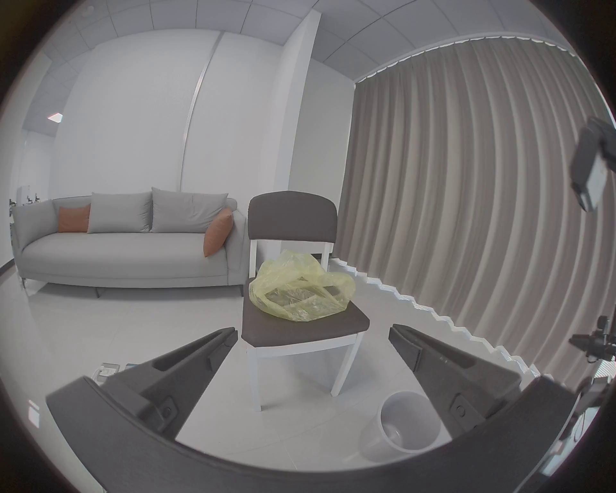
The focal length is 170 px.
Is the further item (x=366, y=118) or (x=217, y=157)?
(x=366, y=118)

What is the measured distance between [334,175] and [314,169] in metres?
0.33

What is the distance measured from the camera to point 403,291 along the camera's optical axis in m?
1.55

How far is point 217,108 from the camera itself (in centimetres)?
126.5

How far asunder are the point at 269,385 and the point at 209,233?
97.9 centimetres

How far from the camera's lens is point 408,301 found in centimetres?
154.1

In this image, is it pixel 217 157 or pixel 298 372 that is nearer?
pixel 298 372

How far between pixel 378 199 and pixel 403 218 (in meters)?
0.40

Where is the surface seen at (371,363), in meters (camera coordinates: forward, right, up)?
(0.777, 0.355, -0.649)

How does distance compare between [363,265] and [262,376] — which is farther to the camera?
[363,265]

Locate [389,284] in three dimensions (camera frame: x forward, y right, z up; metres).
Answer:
(1.742, 0.926, -0.418)

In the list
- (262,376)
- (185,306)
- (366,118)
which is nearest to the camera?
(262,376)

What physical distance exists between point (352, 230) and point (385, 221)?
1.766 feet

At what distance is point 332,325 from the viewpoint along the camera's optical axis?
0.45 meters

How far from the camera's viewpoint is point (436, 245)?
126.7 centimetres

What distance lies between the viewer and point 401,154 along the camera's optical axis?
60.25 inches

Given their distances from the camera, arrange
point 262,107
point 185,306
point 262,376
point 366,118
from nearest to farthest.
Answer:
point 262,376
point 185,306
point 262,107
point 366,118

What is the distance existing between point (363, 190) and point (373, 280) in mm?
1117

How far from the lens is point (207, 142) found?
135.1 centimetres

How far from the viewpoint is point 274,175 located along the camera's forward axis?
47.21 inches

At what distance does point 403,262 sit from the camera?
62.69 inches

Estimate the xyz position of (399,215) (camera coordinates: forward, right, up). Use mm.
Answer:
(1558, 945, 324)

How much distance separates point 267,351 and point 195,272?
3.048ft
